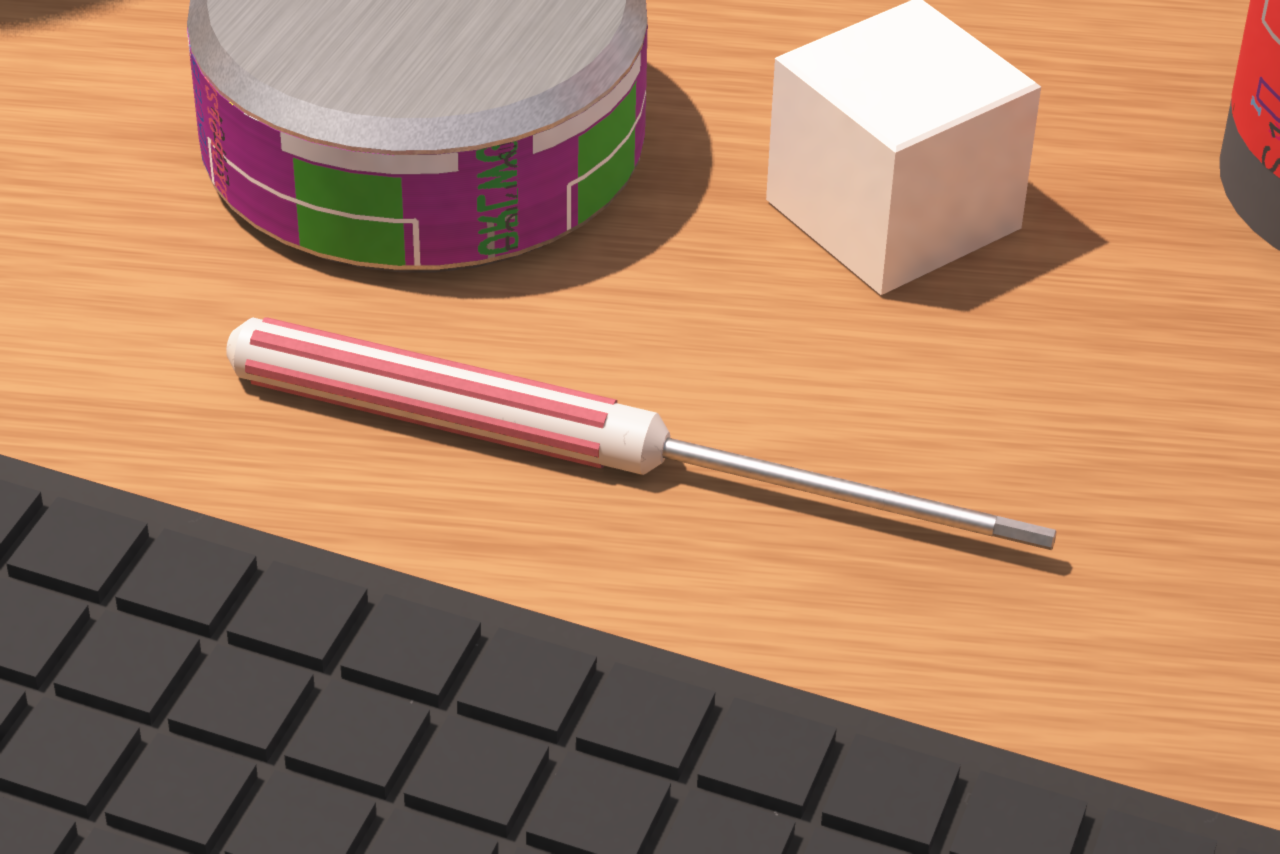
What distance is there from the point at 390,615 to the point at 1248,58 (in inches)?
7.85

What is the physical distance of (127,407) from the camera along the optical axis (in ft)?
1.620

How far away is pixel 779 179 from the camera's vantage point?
53.2 centimetres

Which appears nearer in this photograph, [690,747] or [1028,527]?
[690,747]

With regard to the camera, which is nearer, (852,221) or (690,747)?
(690,747)

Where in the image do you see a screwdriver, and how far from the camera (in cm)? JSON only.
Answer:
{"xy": [538, 417], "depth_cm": 48.0}

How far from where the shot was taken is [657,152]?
1.803 ft

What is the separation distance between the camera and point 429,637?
43.2 centimetres

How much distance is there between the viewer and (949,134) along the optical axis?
503 millimetres

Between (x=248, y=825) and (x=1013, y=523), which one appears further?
(x=1013, y=523)

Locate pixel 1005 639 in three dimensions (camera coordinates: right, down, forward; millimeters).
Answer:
(59, 34, 458)

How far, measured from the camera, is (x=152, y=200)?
53.6 centimetres

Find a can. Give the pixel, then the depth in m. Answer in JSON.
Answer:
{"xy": [419, 122], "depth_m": 0.498}

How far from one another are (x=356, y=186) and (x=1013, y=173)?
0.120 meters

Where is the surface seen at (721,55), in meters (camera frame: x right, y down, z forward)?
(0.016, -0.075, 0.574)

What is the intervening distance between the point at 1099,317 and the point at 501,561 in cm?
12.4

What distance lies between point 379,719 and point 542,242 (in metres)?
0.129

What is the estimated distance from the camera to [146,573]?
44.1 cm

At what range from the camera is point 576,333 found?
1.674 ft
